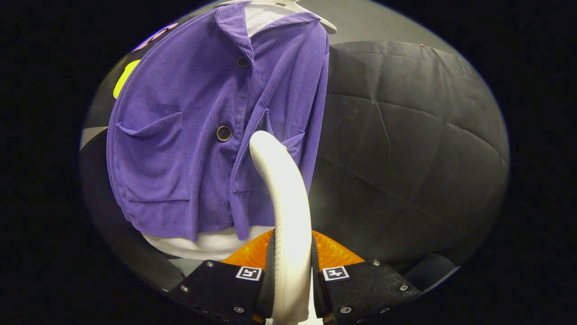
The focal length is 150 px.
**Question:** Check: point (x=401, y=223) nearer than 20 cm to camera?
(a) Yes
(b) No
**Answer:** (b)

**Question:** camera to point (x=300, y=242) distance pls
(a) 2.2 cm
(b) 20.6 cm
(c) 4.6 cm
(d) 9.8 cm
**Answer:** (d)

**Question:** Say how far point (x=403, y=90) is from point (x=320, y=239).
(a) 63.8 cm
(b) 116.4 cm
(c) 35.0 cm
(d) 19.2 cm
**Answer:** (a)

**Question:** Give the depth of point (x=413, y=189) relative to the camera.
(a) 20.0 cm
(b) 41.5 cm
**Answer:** (b)

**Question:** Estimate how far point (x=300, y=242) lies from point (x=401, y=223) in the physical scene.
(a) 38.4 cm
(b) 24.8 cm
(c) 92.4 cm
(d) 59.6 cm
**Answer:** (d)

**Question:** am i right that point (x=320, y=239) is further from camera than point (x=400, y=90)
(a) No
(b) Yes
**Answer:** (a)

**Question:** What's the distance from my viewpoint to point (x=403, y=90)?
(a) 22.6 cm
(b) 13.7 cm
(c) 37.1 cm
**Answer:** (c)

